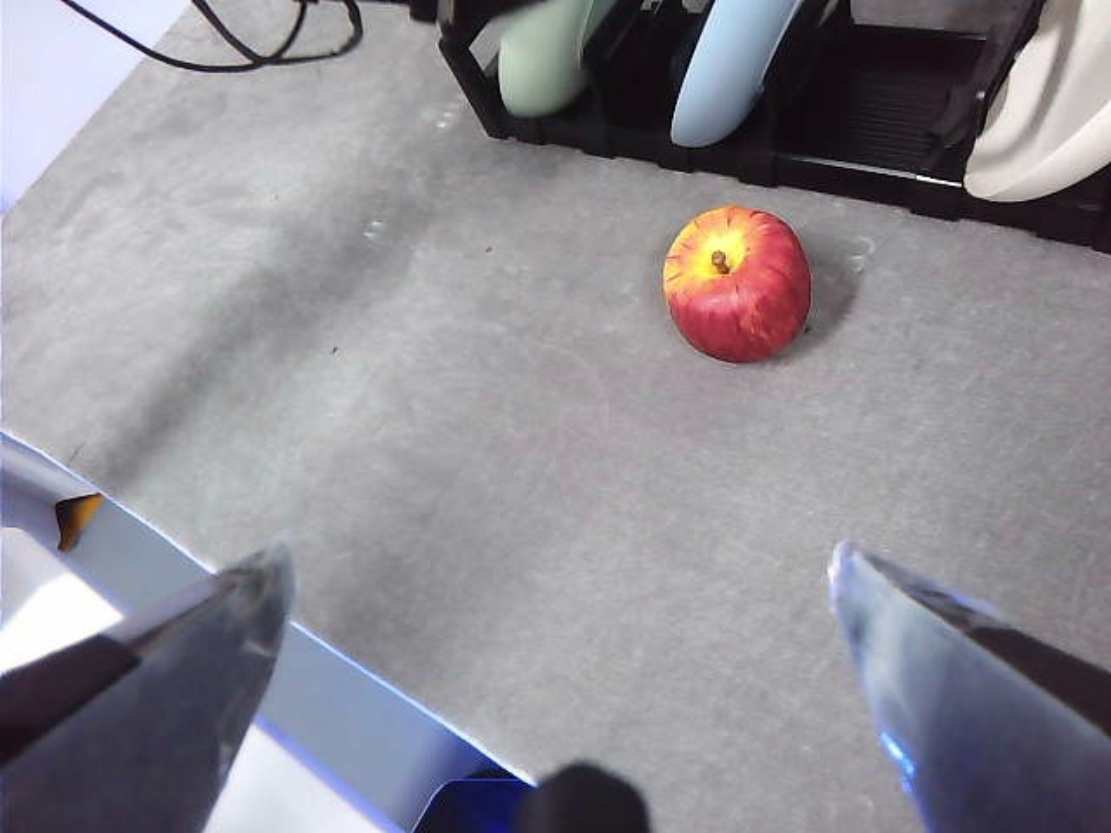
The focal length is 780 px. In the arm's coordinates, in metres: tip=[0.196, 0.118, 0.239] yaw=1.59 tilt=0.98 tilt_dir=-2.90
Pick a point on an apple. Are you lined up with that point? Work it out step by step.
Apple: pixel (735, 268)
Spot straight below the gripper: (735, 773)
Error right in the image: about 0.030 m
Error up in the image: about 0.203 m
Image right, in the arm's axes = (cos(yaw), sin(yaw)) = (cos(1.59), sin(1.59)) = (-0.019, 1.000)
Image up, in the arm's axes = (-sin(yaw), cos(yaw)) = (-1.000, -0.019)
Move = error right * image right + error up * image up = 0.030 * (-0.019, 1.000) + 0.203 * (-1.000, -0.019) = (-0.204, 0.026) m
Target = tip + move = (0.196, 0.118) + (-0.204, 0.026) = (-0.008, 0.144) m
Distance to move = sqrt((-0.204)^2 + 0.026^2) = 0.206 m
Lined up (within 0.02 m)? 0.206 >= 0.02, so no
